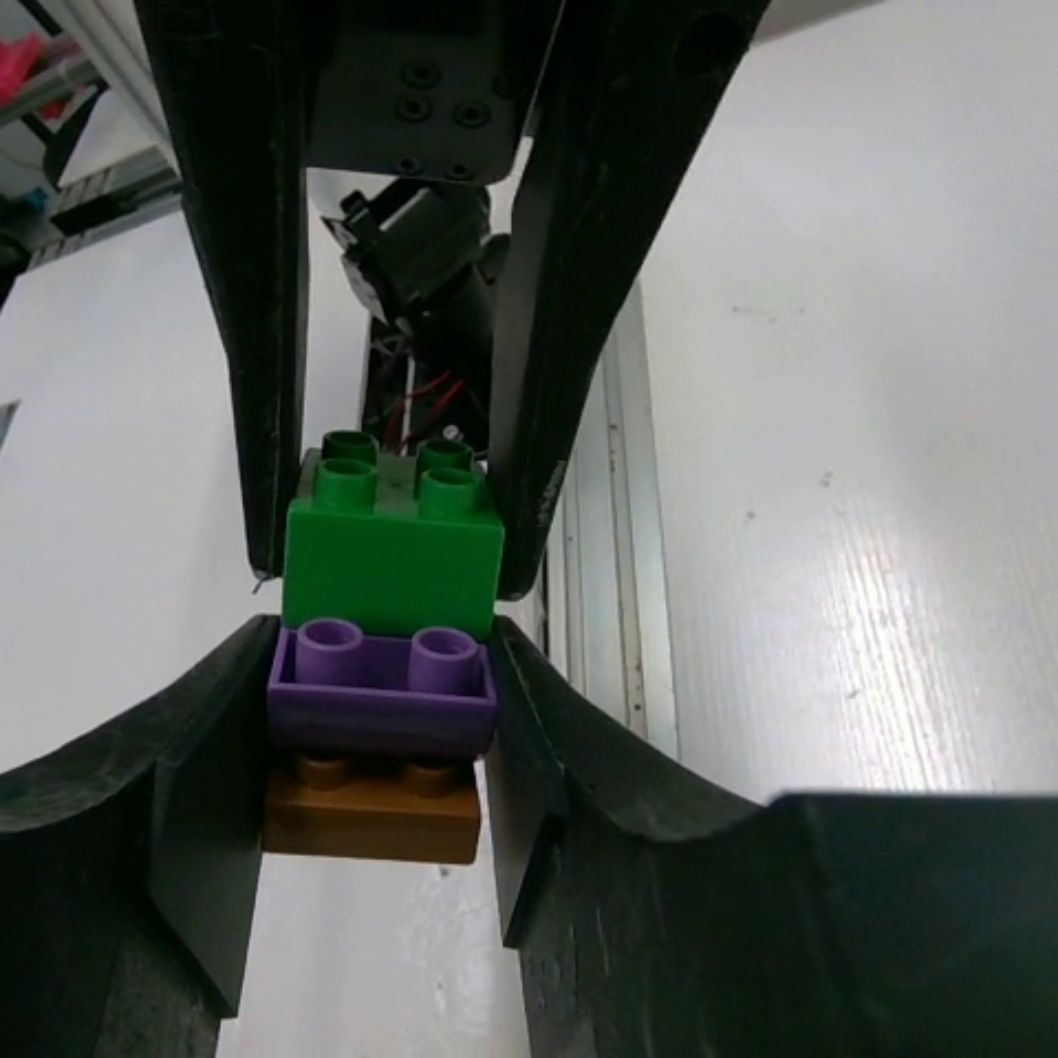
**If detections are sorted by top-left-origin y in ascending order, which comes first, the brown lego at pixel (x=331, y=805) or the green brick at pixel (x=389, y=560)?**
The green brick

**If I poke the purple brick at pixel (x=360, y=706) on its right side, will it slide toward the centre of the photo?**
No

